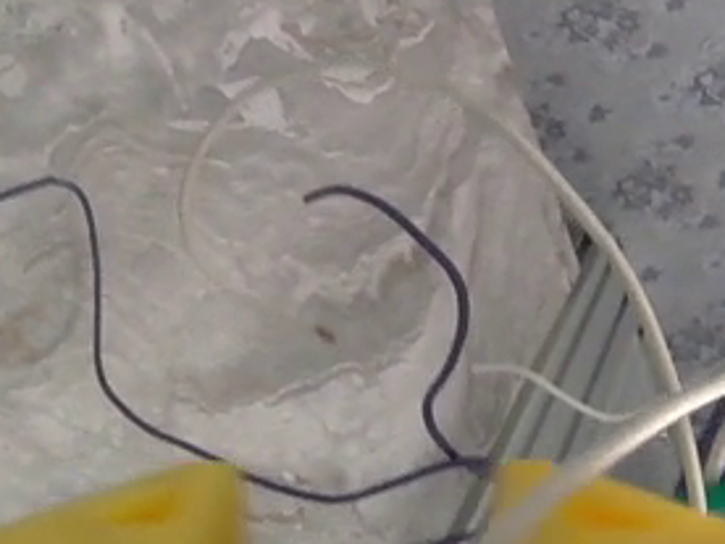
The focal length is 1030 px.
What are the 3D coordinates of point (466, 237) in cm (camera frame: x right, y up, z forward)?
(4.9, 1.7, 49.3)

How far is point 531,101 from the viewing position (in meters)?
0.650

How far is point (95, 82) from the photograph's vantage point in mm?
300

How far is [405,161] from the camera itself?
451mm

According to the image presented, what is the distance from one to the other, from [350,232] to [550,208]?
0.210m

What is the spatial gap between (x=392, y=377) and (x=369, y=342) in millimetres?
21

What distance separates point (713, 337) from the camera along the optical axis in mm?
687

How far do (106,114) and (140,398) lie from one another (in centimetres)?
8.4

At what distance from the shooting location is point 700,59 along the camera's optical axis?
0.592 meters

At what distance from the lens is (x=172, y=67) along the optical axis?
1.077 feet

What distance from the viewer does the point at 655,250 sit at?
67.1 cm

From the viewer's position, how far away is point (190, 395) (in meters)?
0.323

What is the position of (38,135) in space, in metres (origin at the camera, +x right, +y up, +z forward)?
(-0.089, 0.038, 0.281)

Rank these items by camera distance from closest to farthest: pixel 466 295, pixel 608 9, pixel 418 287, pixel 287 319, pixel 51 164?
pixel 51 164, pixel 287 319, pixel 418 287, pixel 466 295, pixel 608 9

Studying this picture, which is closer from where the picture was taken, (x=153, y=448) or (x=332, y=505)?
(x=153, y=448)

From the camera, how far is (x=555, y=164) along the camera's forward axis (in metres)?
0.666

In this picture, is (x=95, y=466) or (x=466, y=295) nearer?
(x=95, y=466)

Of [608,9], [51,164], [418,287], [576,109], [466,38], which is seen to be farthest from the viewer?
[576,109]

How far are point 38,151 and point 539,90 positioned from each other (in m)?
0.424

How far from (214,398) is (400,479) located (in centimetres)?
11.6

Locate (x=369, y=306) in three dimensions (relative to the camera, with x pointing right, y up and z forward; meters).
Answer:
(0.002, -0.013, 0.414)

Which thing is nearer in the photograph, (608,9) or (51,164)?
(51,164)

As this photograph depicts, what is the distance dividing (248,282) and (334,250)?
5.5 centimetres
